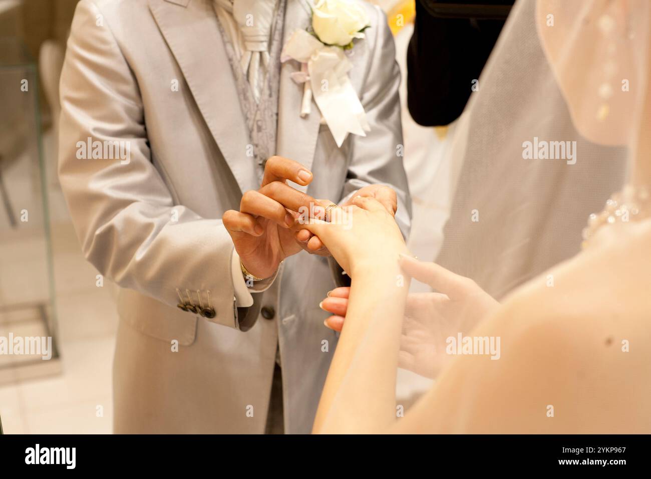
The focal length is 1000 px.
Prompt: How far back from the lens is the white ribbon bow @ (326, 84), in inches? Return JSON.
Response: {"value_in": 47.7}

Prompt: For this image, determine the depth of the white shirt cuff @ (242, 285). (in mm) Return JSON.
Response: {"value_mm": 1137}

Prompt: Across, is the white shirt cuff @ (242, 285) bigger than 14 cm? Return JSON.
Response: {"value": false}

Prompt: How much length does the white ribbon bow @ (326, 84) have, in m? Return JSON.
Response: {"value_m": 0.147}

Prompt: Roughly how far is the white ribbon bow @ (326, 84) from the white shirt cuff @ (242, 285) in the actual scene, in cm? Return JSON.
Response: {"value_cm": 26.9}

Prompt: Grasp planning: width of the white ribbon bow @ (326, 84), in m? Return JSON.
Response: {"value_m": 0.072}

